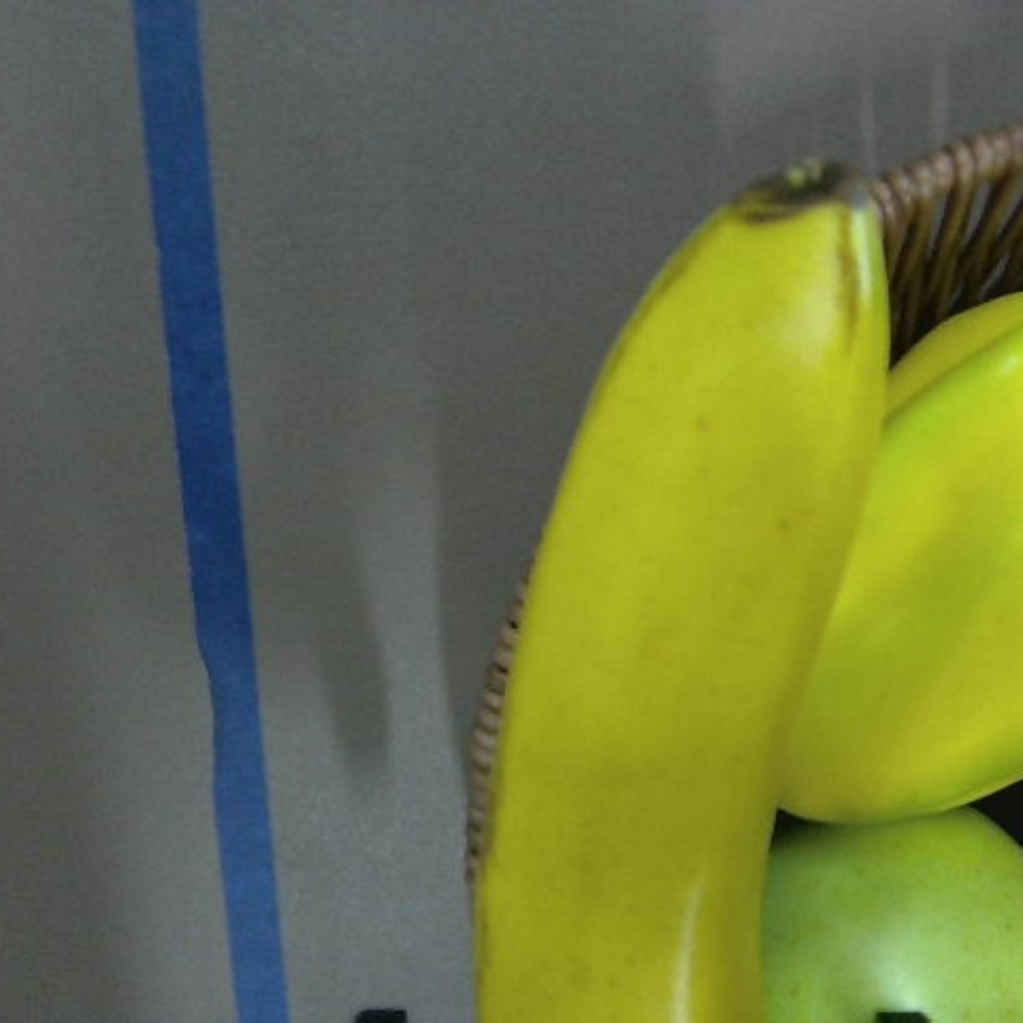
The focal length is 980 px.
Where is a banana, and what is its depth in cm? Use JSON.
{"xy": [706, 510], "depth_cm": 11.2}
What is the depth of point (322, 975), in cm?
20.0
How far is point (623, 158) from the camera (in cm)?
17.8
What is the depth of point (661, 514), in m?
0.113
